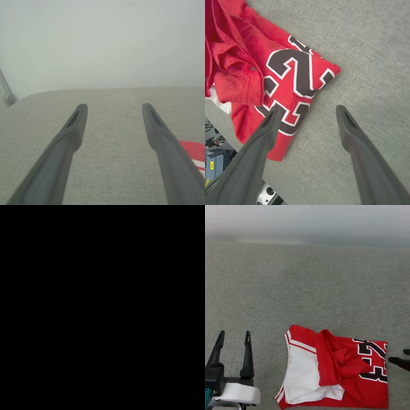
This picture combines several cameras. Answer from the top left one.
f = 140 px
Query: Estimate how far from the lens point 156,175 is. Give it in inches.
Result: It's about 7.6 inches away.
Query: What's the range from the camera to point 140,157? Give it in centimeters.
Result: I'd estimate 21.9 centimeters.
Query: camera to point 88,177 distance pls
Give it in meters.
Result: 0.209 meters or so.
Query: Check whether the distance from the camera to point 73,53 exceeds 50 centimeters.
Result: Yes
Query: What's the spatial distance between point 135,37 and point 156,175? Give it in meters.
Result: Best guess: 0.507 meters.
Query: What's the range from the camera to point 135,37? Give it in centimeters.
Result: Roughly 53.8 centimeters.
